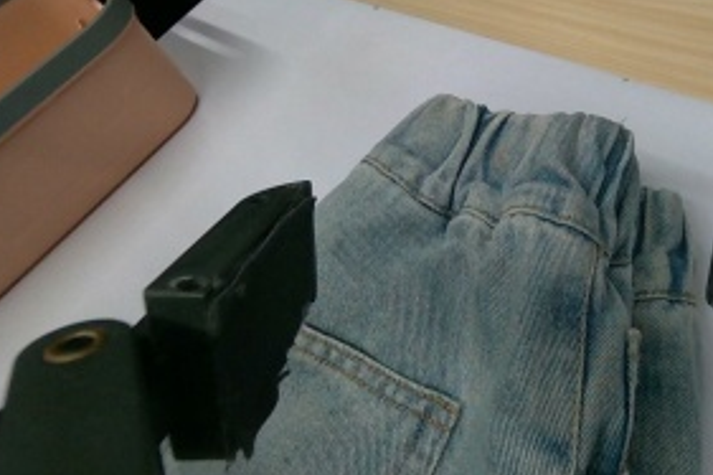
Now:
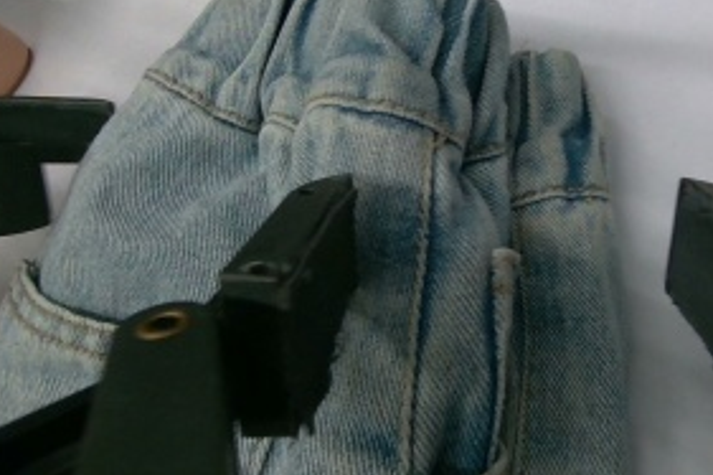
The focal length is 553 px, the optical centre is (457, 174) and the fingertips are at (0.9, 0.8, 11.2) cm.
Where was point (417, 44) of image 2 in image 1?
[588, 182]
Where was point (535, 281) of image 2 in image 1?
[642, 356]
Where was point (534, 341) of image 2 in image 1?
[639, 399]
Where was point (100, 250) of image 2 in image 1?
[333, 284]
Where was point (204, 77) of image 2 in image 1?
[411, 170]
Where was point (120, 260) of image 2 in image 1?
[348, 293]
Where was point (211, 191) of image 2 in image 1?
[410, 254]
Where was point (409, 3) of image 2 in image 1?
[584, 154]
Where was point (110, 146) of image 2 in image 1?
[340, 209]
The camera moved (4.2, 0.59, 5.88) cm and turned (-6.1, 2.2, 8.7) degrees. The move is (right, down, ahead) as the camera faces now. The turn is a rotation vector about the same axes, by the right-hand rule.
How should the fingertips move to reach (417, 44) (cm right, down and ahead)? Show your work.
Match in image 1: (588, 182)
Lens distortion: small
Without the rotation = (588, 182) rotated by (6.1, -2.2, -8.7) degrees = (562, 105)
Disparity in x = 562 - 417 = 145 px
Pixels from centre = 562 - 457 = 105 px
Depth = (focal length * move right - pixels from centre * move ahead) / disparity = (553 * 4.2 - 105 * 5.88) / 145 = (2322.6 - 617.4) / 145 = 1705.2 / 145 = 11.8 cm
Right of the camera = (x - centre x) * depth / focal length = (417 - 457) * 11.8 / 553 = -0.9 cm
Down from the camera = (y - centre y) * depth / focal length = (44 - 174) * 11.8 / 553 = -2.8 cm
Offset = (right, down, depth) - fingertips = (-0.9, -2.8, 11.8) - (0.9, 0.8, 11.2) = (-1.8, -3.6, 0.6) cm
Would closing now pinch that exact spot? no
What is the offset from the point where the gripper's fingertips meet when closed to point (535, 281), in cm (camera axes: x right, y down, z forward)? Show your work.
Match in image 1: (642, 356)
Lens distortion: small
Without the rotation = (642, 356) rotated by (6.1, -2.2, -8.7) degrees = (634, 264)
Disparity in x = 634 - 535 = 99 px
Pixels from centre = 634 - 457 = 177 px
Depth = (focal length * move right - pixels from centre * move ahead) / disparity = (553 * 4.2 - 177 * 5.88) / 99 = (2322.6 - 1040.76) / 99 = 1281.84 / 99 = 12.9 cm
Right of the camera = (x - centre x) * depth / focal length = (535 - 457) * 12.9 / 553 = 1.8 cm
Down from the camera = (y - centre y) * depth / focal length = (281 - 174) * 12.9 / 553 = 2.5 cm
Offset = (right, down, depth) - fingertips = (1.8, 2.5, 12.9) - (0.9, 0.8, 11.2) = (0.9, 1.7, 1.7) cm
Would closing now pinch that exact spot? no
